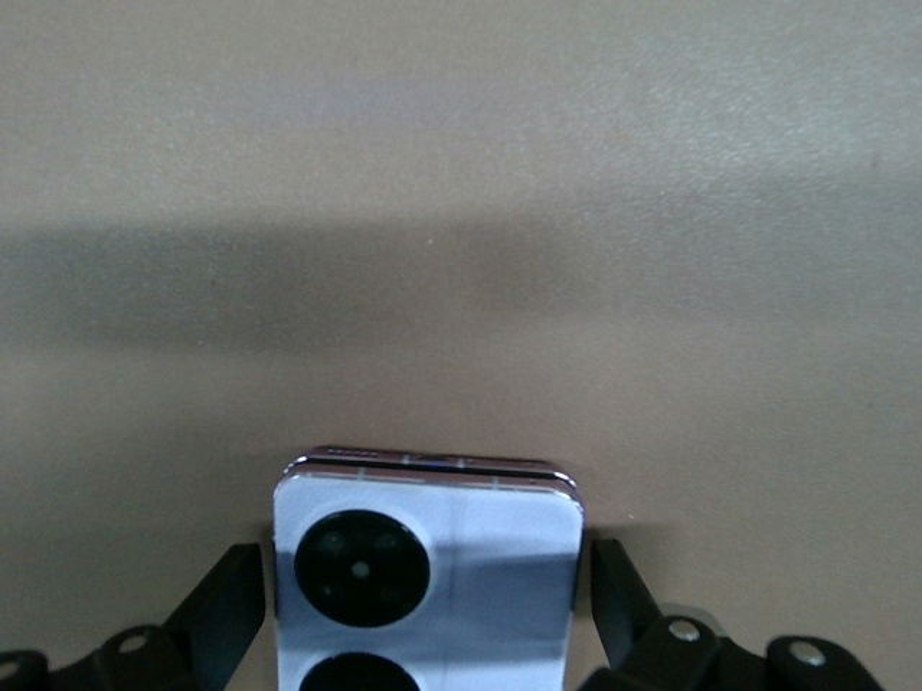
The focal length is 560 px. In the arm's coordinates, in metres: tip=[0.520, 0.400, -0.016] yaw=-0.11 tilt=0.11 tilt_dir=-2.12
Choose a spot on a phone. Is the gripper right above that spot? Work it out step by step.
Phone: at (430, 583)
Where the gripper would land: (427, 550)
Offset right in the image ≈ 0.004 m
Offset up in the image ≈ 0.012 m, after correcting for the viewing angle (in raw pixels, the point is below the landing spot)
Image right, in the arm's axes = (cos(yaw), sin(yaw)) = (cos(-0.11), sin(-0.11)) = (0.994, -0.110)
Image up, in the arm's axes = (-sin(yaw), cos(yaw)) = (0.110, 0.994)
Move = offset right × image right + offset up × image up = 0.004 × (0.994, -0.110) + 0.012 × (0.110, 0.994) = (0.005, 0.011) m
Target = tip + move = (0.520, 0.400) + (0.005, 0.011) = (0.525, 0.411) m
Distance to move = √(0.005² + 0.011²) = 0.012 m
Lined up (within 0.02 m)? 0.012 < 0.02, so yes
